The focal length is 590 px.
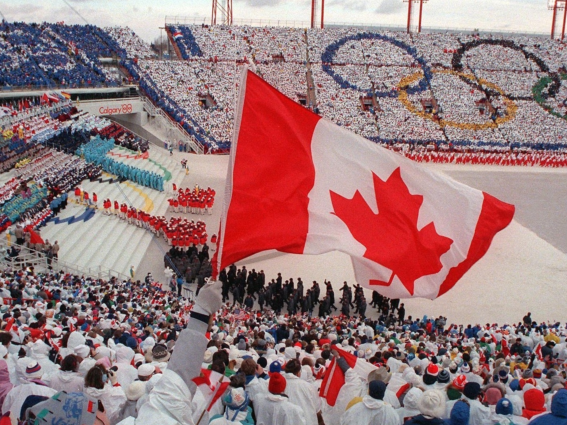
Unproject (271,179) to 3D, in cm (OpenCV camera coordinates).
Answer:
(-11, -29, 528)

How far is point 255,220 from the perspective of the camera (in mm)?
5057

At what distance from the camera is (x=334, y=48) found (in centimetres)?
4822

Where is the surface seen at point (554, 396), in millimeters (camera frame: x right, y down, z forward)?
(1634, 1113, 3512)

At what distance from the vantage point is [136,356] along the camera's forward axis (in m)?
6.00

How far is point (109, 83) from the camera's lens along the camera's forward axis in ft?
121

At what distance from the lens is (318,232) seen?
538 cm

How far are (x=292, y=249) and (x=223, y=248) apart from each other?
3.46 feet

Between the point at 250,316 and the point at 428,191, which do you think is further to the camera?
the point at 250,316

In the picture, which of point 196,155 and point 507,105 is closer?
point 196,155

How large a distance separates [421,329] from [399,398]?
613 centimetres

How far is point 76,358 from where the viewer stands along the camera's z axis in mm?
4762

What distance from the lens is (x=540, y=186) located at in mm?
28440

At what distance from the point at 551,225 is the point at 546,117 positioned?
23813 mm

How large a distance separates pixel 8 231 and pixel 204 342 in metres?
13.9

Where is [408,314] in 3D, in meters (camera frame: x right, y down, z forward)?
(3.00, 2.44, 14.11)

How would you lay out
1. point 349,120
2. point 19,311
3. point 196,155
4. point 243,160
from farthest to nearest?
point 349,120
point 196,155
point 19,311
point 243,160

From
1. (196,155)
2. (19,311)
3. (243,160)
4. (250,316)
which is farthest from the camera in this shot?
(196,155)

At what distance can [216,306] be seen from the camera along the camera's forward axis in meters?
2.50

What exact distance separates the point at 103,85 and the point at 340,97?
1606cm

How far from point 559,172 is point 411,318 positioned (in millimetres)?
24033

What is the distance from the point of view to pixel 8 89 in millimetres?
31354

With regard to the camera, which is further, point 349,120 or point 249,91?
point 349,120
